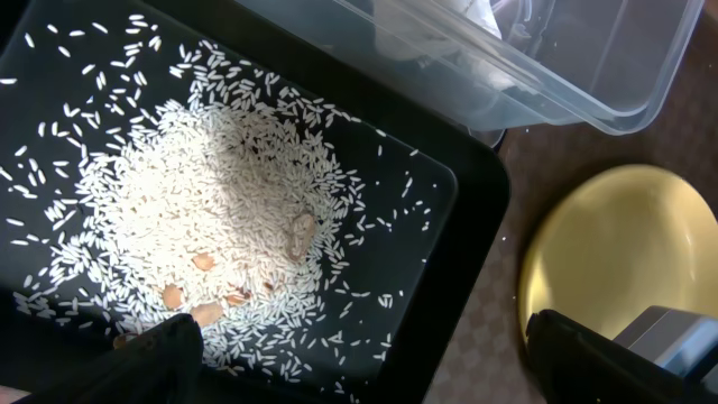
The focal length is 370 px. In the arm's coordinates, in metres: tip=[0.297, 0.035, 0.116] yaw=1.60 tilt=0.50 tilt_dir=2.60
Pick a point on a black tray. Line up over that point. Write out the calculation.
Black tray: at (307, 67)
Spot straight below the gripper: (300, 252)
Offset right in the image ≈ 0.001 m
Offset up in the image ≈ 0.101 m
Image right, in the arm's axes = (cos(yaw), sin(yaw)) = (cos(1.60), sin(1.60)) = (-0.029, 1.000)
Image up, in the arm's axes = (-sin(yaw), cos(yaw)) = (-1.000, -0.029)
Move = offset right * image right + offset up * image up = 0.001 * (-0.029, 1.000) + 0.101 * (-1.000, -0.029) = (-0.101, -0.002) m
Target = tip + move = (0.297, 0.035) + (-0.101, -0.002) = (0.196, 0.033) m
Distance to move = sqrt((-0.101)^2 + (-0.002)^2) = 0.101 m
Lined up before the move (within 0.02 m)? 0.101 >= 0.02, so no
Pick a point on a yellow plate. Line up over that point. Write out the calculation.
Yellow plate: at (622, 256)
Spot straight below the gripper: (300, 252)
Offset right in the image ≈ 0.244 m
Offset up in the image ≈ -0.012 m
Image right, in the arm's axes = (cos(yaw), sin(yaw)) = (cos(1.60), sin(1.60)) = (-0.029, 1.000)
Image up, in the arm's axes = (-sin(yaw), cos(yaw)) = (-1.000, -0.029)
Move = offset right * image right + offset up * image up = 0.244 * (-0.029, 1.000) + (-0.012) * (-1.000, -0.029) = (0.005, 0.244) m
Target = tip + move = (0.297, 0.035) + (0.005, 0.244) = (0.302, 0.279) m
Distance to move = sqrt(0.005^2 + 0.244^2) = 0.244 m
Lined up before the move (within 0.02 m)? 0.244 >= 0.02, so no
